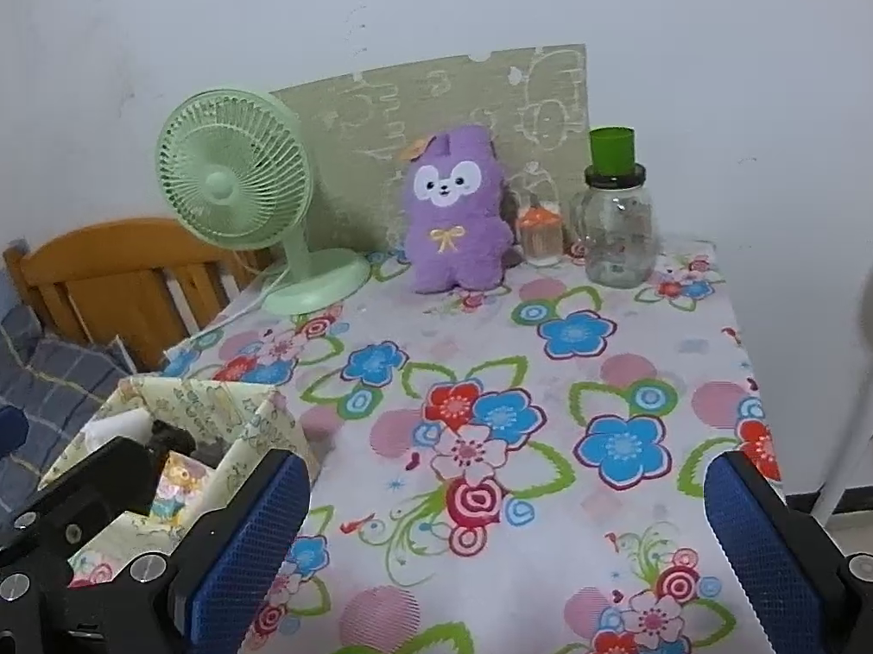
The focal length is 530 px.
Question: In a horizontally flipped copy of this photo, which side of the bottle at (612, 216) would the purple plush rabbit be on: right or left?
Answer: Right

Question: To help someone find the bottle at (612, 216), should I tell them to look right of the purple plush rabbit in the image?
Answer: Yes

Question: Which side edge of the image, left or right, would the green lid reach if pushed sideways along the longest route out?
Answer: Left

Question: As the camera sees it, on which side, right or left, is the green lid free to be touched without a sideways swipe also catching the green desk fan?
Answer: Right

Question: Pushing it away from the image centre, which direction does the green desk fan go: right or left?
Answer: Left

